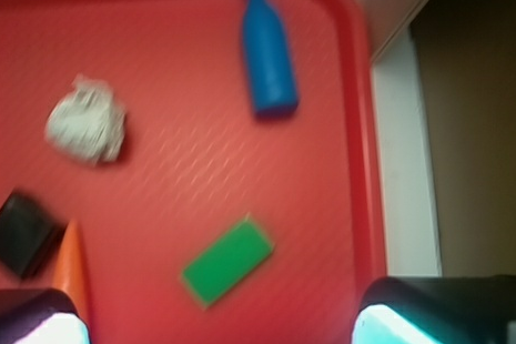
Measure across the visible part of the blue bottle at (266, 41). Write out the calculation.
Physical span ≈ 2.8 cm
Endpoints: (245, 46), (285, 38)
Apparent span = √((285 − 245)² + (46 − 38)²) = 41 px
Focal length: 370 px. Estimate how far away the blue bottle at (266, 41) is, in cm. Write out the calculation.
Distance from the camera = focal length × physical span / apparent span = 370 × 2.8 / 41 = 25.3 cm
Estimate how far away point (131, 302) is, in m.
0.256
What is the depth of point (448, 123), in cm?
24.0
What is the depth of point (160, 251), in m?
0.260
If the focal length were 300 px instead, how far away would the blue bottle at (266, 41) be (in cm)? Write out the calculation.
Distance from the camera = focal length × physical span / apparent span = 300 × 2.8 / 41 = 20.5 cm
